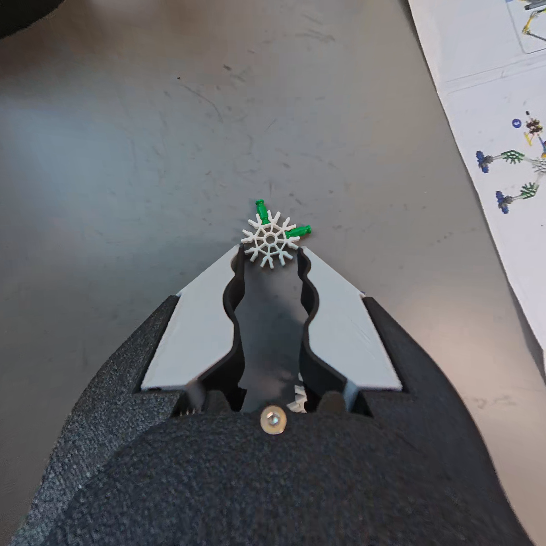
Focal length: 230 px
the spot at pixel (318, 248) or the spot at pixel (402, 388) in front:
The spot at pixel (402, 388).
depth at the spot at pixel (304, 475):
1.7 inches.
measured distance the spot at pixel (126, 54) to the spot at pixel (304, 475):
10.1 inches.
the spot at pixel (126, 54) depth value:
6.5 inches.
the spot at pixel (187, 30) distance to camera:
6.6 inches.
